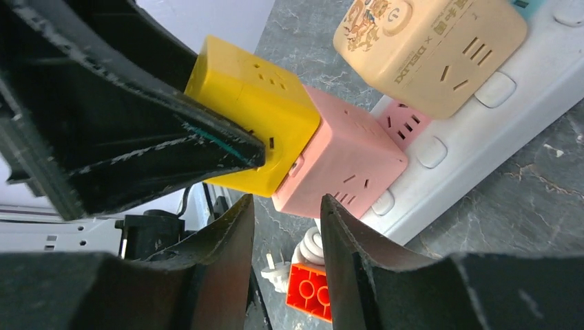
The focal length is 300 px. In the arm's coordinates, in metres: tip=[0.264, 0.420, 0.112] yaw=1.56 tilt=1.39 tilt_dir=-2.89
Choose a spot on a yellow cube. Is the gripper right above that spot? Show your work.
Yellow cube: at (240, 85)
Spot straight below the gripper: (287, 199)
Offset right in the image ≈ 0.020 m (as if seen from straight overhead; perspective puts the point's pixel left of the landing spot)
Offset up in the image ≈ 0.041 m
Image right, in the arm's axes = (cos(yaw), sin(yaw)) = (cos(1.56), sin(1.56)) = (0.011, 1.000)
Image up, in the arm's axes = (-sin(yaw), cos(yaw)) = (-1.000, 0.011)
Move = offset right × image right + offset up × image up = 0.020 × (0.011, 1.000) + 0.041 × (-1.000, 0.011) = (-0.041, 0.020) m
New position = tip + move = (0.264, 0.420) + (-0.041, 0.020) = (0.223, 0.440) m
Length of the move = √((-0.041)² + 0.020²) = 0.046 m
Lined up (within 0.02 m)? 0.046 ≥ 0.02, so no
